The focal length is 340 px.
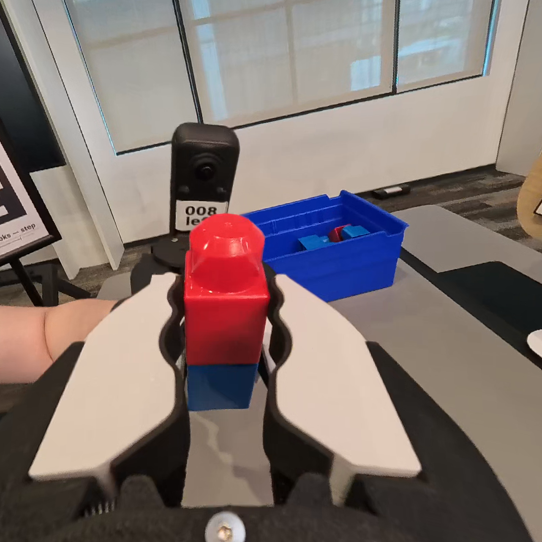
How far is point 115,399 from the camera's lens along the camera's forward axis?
0.07 m

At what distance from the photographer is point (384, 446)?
0.07 metres

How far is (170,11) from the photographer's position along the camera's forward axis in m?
2.41

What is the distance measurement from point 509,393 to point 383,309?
178 millimetres

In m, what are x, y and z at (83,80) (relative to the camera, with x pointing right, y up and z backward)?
(-1.343, 1.318, -2.368)

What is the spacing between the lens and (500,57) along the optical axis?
9.763 ft

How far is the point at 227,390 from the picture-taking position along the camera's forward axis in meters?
0.15

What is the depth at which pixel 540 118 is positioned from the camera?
9.497ft

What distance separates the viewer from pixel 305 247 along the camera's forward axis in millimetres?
647

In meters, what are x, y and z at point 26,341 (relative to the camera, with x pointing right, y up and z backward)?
(-0.306, -0.090, -0.381)

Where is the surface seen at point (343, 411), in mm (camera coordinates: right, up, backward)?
(15, -31, -74)

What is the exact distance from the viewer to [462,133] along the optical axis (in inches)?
124.63

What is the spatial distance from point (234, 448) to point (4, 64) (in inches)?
56.26

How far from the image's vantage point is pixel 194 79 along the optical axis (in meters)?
2.60
